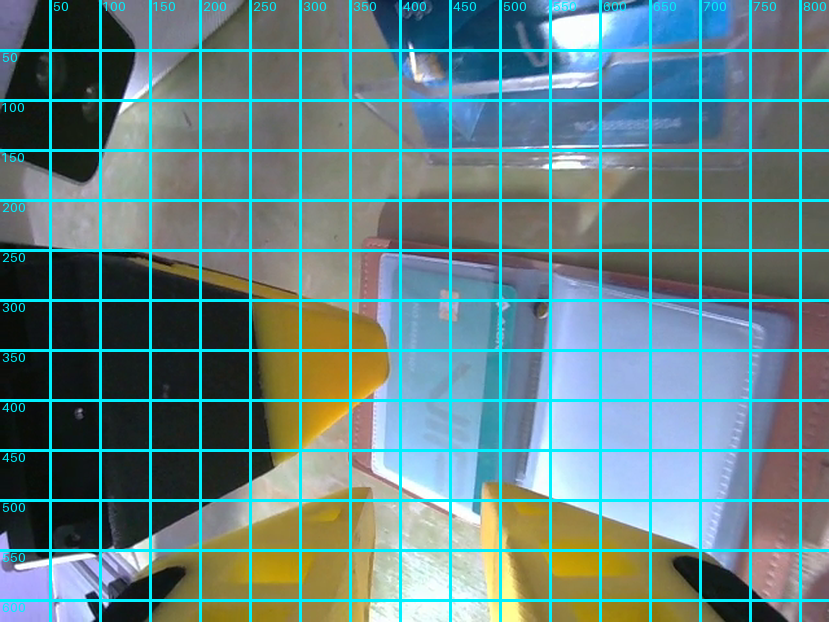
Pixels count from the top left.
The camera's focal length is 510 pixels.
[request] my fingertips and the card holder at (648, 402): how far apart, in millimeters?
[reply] 81mm.
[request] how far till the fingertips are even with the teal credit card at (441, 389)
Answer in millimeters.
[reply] 89mm.
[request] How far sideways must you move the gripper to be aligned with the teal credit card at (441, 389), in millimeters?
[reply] 7mm right.
